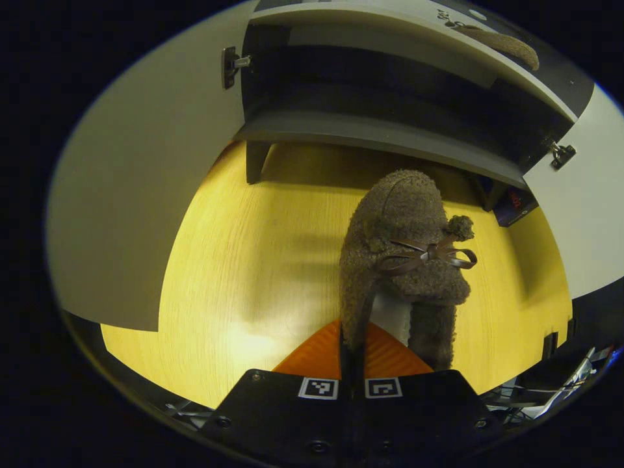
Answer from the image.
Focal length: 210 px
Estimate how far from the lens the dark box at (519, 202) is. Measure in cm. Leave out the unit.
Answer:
21.6
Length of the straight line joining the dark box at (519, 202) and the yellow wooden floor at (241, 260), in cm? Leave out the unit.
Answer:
45.2
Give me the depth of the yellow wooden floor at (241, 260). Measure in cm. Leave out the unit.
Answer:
26.3
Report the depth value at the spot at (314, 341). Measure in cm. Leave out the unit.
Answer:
11.1
